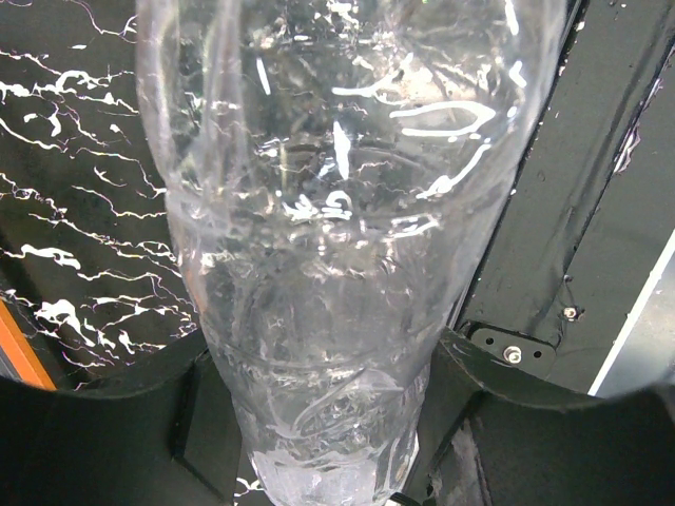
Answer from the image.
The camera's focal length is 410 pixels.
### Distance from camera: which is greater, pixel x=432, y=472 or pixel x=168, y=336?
Pixel x=168, y=336.

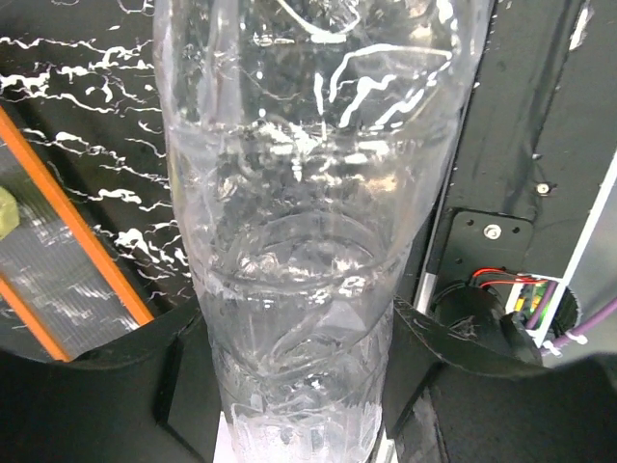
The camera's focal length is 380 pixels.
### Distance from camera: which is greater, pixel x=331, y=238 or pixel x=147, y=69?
Pixel x=147, y=69.

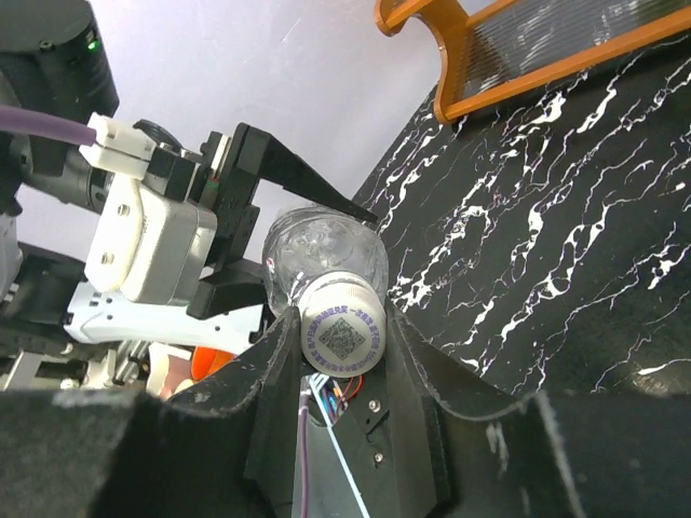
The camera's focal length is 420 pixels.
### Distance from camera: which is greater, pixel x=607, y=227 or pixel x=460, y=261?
Pixel x=460, y=261.

